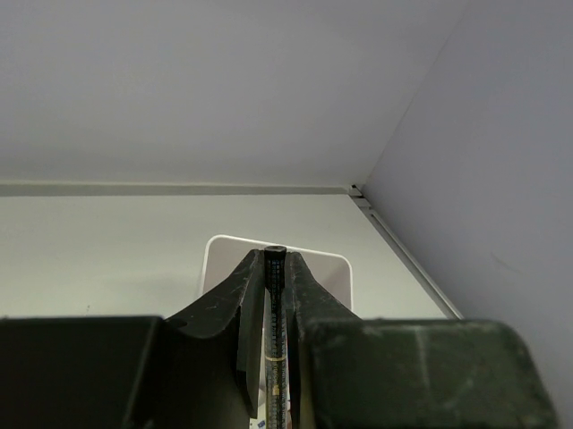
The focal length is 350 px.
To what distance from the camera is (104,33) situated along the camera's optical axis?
1.046ft

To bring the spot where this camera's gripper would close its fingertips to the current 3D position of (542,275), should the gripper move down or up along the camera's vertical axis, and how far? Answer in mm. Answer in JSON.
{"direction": "down", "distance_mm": 48}

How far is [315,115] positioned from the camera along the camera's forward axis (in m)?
0.49

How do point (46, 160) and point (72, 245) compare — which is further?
point (46, 160)

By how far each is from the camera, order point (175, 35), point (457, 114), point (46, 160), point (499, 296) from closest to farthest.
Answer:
1. point (175, 35)
2. point (46, 160)
3. point (499, 296)
4. point (457, 114)

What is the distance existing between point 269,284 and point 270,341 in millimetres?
22

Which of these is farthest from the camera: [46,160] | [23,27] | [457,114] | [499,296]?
[457,114]

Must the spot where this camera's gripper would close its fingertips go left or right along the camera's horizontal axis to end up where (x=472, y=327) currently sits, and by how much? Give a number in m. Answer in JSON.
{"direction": "right", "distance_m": 0.023}

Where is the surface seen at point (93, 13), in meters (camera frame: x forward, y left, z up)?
(0.306, 0.172, 0.182)

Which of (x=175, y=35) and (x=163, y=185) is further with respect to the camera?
(x=163, y=185)

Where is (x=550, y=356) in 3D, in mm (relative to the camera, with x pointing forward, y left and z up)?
(389, -293, -153)

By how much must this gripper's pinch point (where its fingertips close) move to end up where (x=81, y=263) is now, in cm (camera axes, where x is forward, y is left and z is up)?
(16.7, 18.4, -2.4)

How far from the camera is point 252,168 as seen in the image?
50.9 centimetres

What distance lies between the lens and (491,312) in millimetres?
444

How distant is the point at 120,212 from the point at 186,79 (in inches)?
6.37

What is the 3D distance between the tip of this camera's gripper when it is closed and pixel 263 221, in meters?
0.30

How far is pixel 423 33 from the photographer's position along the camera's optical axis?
46.1cm

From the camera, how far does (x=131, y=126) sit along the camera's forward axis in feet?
1.28

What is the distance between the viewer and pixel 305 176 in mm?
566

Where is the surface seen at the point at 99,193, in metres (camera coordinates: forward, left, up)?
(0.396, 0.215, 0.030)

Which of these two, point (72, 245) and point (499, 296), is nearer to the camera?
point (72, 245)

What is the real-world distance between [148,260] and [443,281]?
1.303 ft

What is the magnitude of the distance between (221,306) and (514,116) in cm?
45.3

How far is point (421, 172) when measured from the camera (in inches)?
20.85

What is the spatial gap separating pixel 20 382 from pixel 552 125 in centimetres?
47.9

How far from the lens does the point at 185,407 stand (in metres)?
0.05

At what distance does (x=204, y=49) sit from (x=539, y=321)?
0.48 metres
